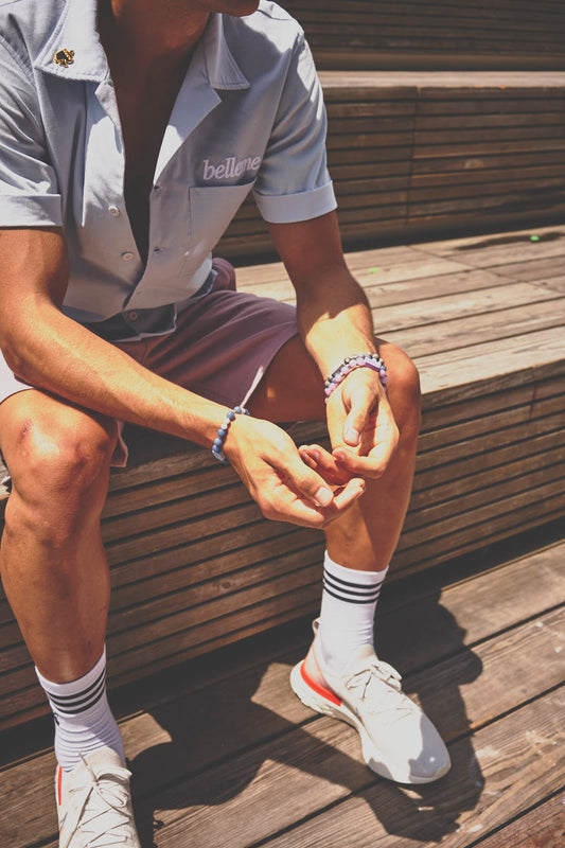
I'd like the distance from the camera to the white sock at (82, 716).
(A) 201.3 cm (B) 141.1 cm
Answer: (B) 141.1 cm
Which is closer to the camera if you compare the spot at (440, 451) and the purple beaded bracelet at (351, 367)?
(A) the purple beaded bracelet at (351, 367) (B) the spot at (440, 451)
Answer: (A) the purple beaded bracelet at (351, 367)
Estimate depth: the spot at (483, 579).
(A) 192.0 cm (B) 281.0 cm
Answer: (A) 192.0 cm
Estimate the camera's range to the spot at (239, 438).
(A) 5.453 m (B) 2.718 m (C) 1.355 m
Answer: (C) 1.355 m
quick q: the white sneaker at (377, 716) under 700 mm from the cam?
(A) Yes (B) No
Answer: (B) No
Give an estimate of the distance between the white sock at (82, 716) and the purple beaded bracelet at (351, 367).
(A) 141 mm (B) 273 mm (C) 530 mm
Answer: (C) 530 mm
